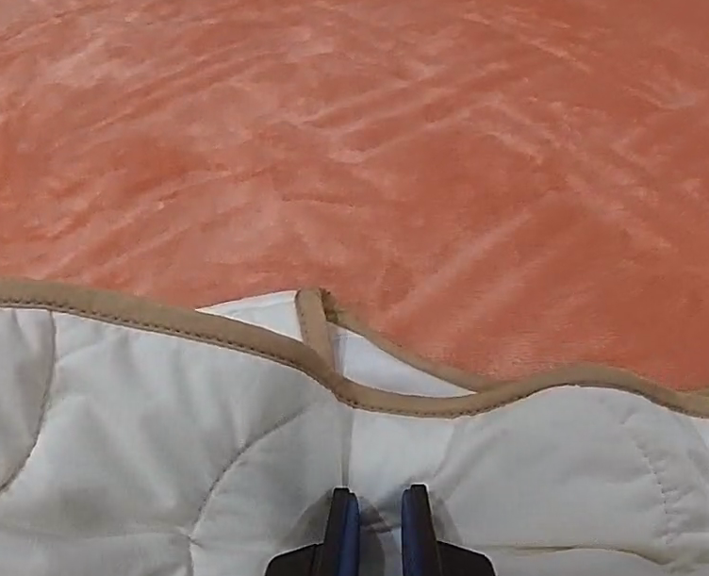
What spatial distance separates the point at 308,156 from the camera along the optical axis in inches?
8.27

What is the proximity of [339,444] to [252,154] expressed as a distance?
0.424 ft

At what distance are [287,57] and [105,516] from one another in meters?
0.232

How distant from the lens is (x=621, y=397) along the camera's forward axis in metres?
0.120

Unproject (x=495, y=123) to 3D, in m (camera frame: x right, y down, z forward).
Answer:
(0.056, -0.068, 0.225)

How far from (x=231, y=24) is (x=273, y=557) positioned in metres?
0.291

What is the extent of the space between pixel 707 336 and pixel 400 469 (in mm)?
107

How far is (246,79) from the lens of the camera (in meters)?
0.253

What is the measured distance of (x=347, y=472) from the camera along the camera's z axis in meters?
0.121

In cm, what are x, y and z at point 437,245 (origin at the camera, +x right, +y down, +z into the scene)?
(2.6, -1.3, 17.9)

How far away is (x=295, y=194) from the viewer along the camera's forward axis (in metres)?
0.196

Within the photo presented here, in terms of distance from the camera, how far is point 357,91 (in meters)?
0.242

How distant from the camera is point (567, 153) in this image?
0.212m

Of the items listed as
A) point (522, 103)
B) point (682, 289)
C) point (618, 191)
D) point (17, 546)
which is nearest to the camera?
point (17, 546)

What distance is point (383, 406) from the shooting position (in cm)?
13.2

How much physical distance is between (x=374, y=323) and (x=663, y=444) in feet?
0.268

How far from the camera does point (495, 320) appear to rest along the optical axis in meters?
0.159

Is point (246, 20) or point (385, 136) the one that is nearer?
point (385, 136)

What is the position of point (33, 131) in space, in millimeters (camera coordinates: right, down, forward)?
(-150, -77, 235)

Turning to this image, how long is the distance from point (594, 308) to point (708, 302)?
0.043m

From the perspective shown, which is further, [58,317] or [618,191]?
[618,191]

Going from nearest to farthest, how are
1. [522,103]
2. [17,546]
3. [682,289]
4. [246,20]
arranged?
[17,546]
[682,289]
[522,103]
[246,20]

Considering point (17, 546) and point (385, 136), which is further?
point (385, 136)
